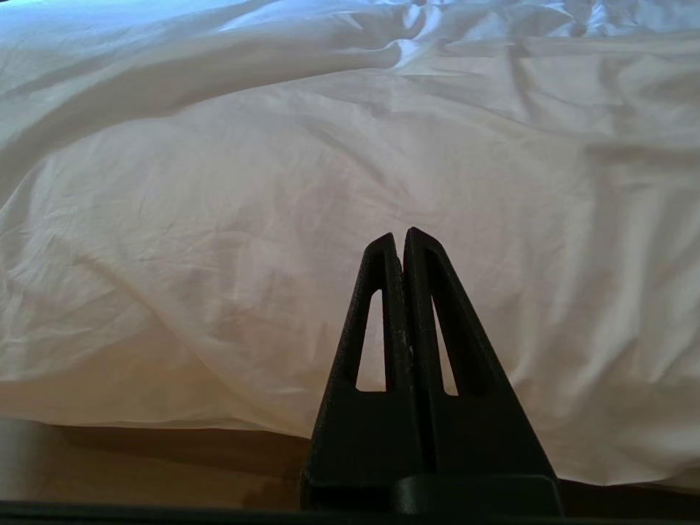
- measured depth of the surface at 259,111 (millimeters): 429
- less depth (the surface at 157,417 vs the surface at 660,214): surface at 660,214
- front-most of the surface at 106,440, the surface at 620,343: surface at 620,343
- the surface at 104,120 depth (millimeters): 424
